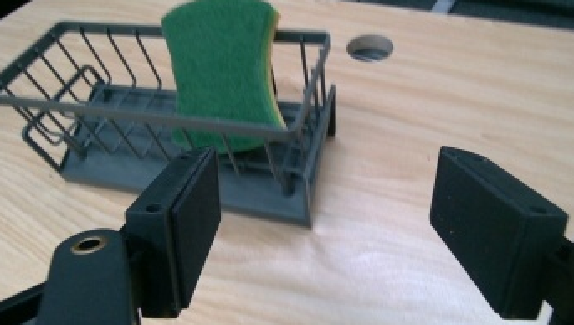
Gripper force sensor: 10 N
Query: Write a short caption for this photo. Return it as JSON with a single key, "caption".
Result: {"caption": "A robot gripper reaches toward a dark wire rack holding a sponge on a wooden table."}
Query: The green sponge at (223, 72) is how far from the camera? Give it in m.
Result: 0.231 m
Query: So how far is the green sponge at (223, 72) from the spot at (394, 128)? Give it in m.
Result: 0.162 m
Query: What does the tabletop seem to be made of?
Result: The tabletop seems to be made of light-coloured wood.
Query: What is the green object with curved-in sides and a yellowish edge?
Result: A sponge
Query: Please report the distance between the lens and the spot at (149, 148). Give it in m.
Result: 0.311 m
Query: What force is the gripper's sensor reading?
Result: The gripper's force sensor is reading 10 N.
